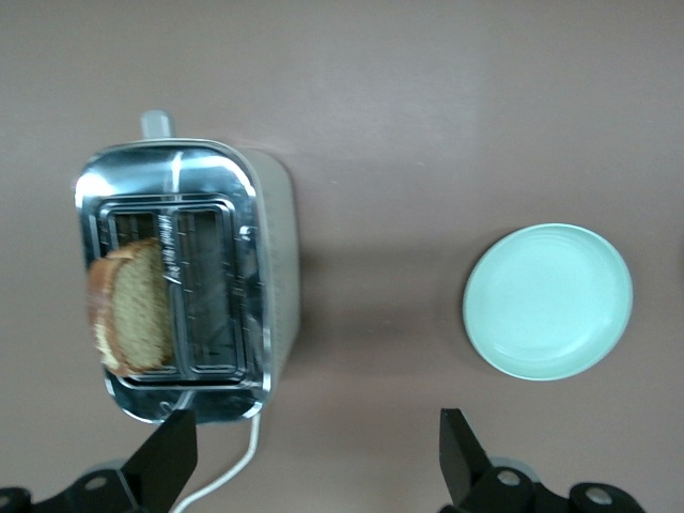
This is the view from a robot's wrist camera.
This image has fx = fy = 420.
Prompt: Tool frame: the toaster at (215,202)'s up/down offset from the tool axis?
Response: 9.4cm up.

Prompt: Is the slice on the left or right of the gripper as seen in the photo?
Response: Left.

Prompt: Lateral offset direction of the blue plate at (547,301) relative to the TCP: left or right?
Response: Right.

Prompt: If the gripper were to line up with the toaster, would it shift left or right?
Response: Left.

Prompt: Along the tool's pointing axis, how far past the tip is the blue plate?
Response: 35.2cm.

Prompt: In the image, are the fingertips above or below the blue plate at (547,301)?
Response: Below.

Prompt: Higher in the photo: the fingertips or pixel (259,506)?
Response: The fingertips.

